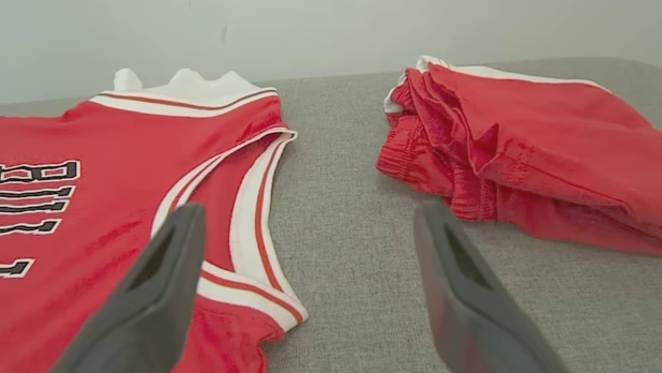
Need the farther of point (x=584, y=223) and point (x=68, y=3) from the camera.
Point (x=68, y=3).

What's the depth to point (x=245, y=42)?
59.8 cm.

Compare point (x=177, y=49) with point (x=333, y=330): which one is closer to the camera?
Point (x=333, y=330).

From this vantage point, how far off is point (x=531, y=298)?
24.2 cm.

